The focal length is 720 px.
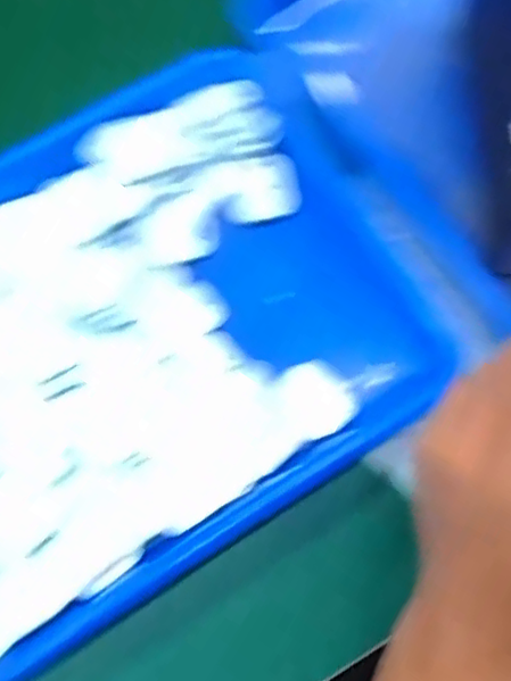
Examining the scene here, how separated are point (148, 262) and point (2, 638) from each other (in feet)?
0.68

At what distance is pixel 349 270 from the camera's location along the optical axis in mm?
404

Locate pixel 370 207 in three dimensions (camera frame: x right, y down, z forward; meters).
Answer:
(0.066, -0.076, 0.409)

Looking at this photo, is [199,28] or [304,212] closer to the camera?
[304,212]

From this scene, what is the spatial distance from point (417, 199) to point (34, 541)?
0.917 ft

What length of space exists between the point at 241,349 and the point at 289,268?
0.06 meters

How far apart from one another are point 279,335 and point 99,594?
0.16 metres

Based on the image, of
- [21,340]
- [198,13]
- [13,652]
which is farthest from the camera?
[198,13]

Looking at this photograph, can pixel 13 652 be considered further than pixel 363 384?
No

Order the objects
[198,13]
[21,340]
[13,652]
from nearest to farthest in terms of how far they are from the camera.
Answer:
[13,652] → [21,340] → [198,13]

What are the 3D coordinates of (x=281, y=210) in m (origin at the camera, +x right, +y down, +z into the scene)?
(0.016, -0.076, 0.422)

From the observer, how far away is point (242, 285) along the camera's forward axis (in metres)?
0.41

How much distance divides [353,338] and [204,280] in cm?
9.1

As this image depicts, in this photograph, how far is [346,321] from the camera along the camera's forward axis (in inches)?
15.80

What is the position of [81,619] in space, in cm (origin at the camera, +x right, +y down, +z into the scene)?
(-8.4, 13.5, 35.0)

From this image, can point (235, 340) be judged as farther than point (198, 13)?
No

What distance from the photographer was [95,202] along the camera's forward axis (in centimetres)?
40.5

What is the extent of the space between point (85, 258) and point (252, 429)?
13.2 centimetres

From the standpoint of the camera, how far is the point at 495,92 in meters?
0.41

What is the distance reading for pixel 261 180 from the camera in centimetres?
42.6

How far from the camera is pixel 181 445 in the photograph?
0.38 meters

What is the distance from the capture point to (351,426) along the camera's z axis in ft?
1.26

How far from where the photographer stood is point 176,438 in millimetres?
381
